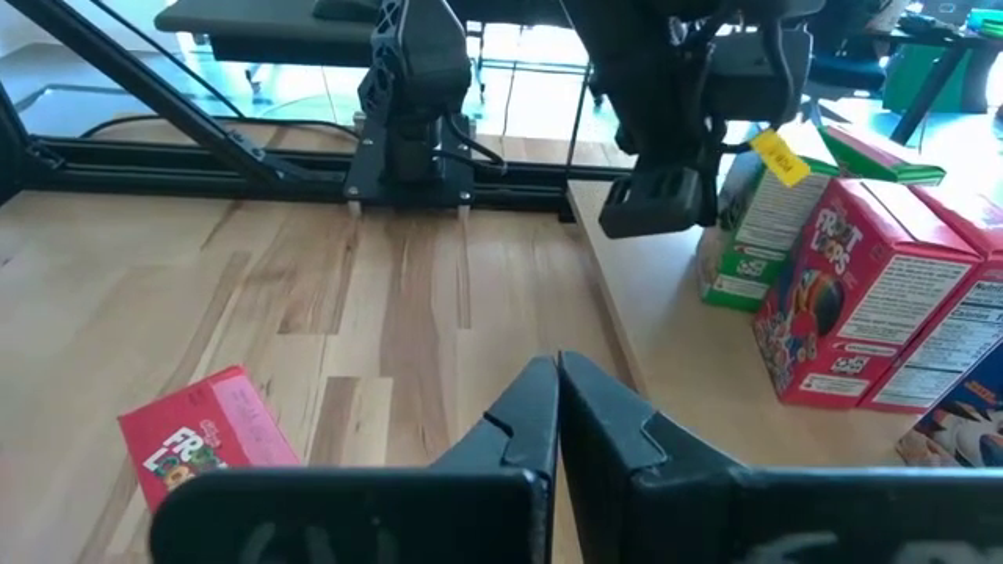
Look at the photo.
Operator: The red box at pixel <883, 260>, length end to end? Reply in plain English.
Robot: Roughly 127 millimetres.
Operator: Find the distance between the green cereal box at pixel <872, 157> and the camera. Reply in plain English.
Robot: I'd estimate 316 millimetres.
